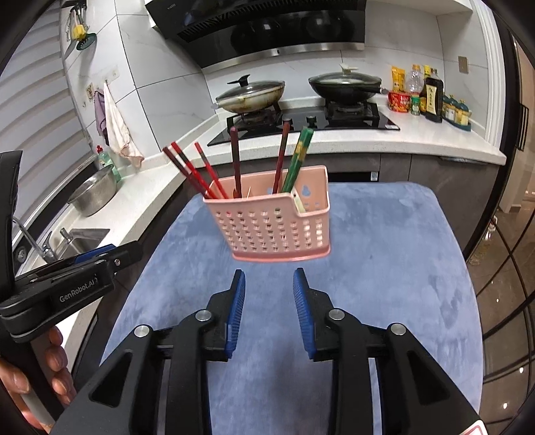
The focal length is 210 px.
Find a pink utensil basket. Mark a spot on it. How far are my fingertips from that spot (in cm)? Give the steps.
Where the fingertips would meet: at (270, 281), depth ≈ 12.9 cm
Pink utensil basket: at (262, 227), depth ≈ 31.5 cm
Ahead = object depth − fingertip depth = 31.5 − 12.9 = 18.6 cm
Right of the fingertips ≈ -1.0 cm
Down from the fingertips ≈ -3.2 cm
Total distance = √(ahead² + right² + down²) = √(18.6² + (-1.0)² + (-3.2)²) = 18.9 cm
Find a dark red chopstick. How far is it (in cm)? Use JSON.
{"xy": [168, 151], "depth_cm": 25.1}
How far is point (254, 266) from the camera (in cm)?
37.3
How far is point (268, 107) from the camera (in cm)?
81.2
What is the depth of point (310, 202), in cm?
34.4
